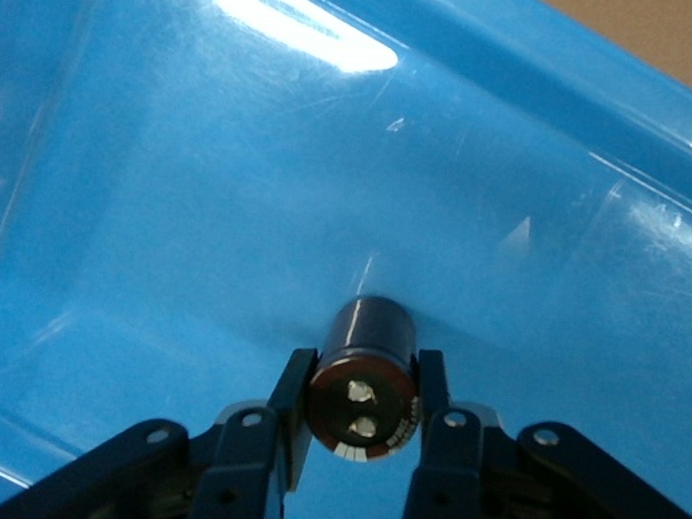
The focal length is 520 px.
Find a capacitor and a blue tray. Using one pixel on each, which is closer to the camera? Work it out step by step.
Capacitor: pixel (364, 360), depth ≈ 13.6 cm
Blue tray: pixel (529, 212), depth ≈ 16.6 cm
Depths: 13.6 < 16.6
Answer: capacitor
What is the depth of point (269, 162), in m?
0.168
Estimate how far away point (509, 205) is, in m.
0.166
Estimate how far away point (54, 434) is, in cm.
19.4
